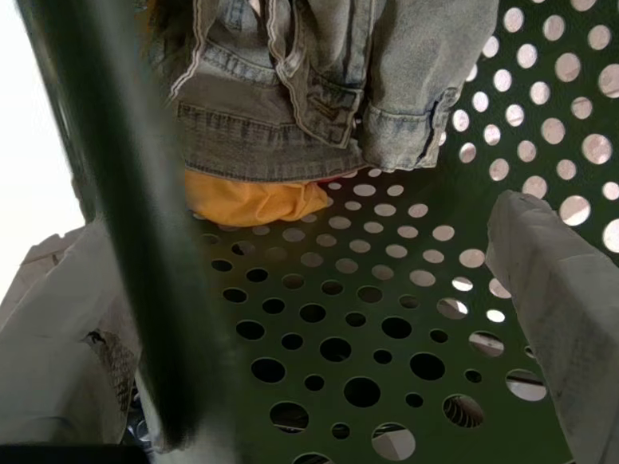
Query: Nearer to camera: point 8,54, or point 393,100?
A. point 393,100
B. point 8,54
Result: A
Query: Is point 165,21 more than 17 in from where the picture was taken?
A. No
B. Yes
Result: A
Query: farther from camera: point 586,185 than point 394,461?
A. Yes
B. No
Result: A
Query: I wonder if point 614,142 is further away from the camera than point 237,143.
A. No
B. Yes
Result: A
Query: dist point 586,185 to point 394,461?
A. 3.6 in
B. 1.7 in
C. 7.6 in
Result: C
